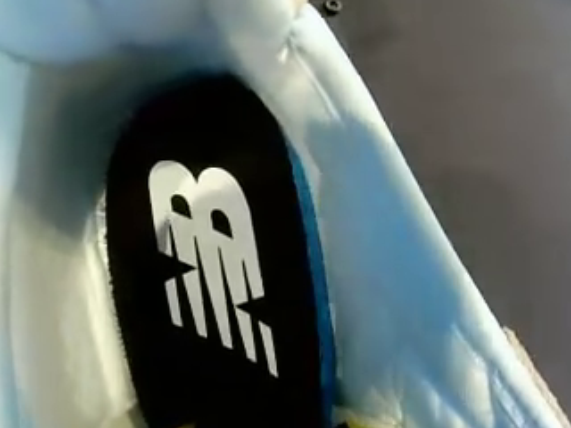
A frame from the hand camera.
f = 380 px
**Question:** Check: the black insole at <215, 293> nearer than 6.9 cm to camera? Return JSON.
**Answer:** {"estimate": false}

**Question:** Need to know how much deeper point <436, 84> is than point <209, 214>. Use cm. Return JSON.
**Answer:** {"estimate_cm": 6.6}

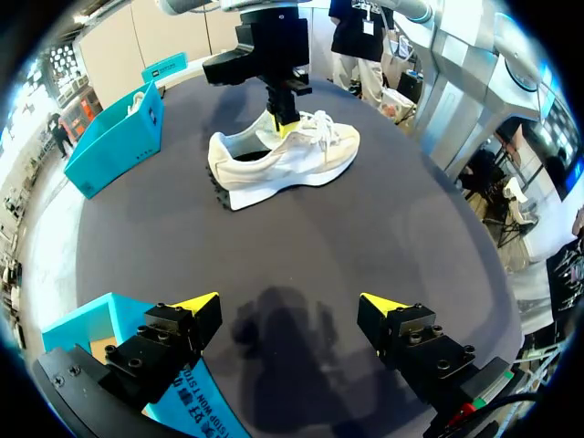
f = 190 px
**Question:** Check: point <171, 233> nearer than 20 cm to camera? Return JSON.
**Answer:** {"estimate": false}

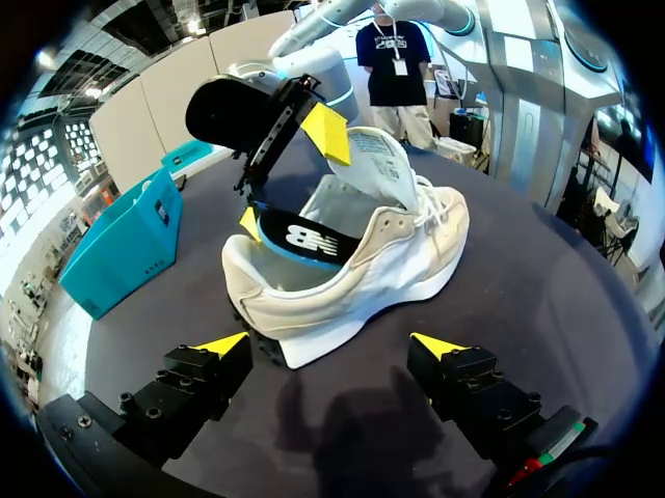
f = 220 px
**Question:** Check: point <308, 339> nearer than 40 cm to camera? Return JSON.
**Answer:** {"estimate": true}

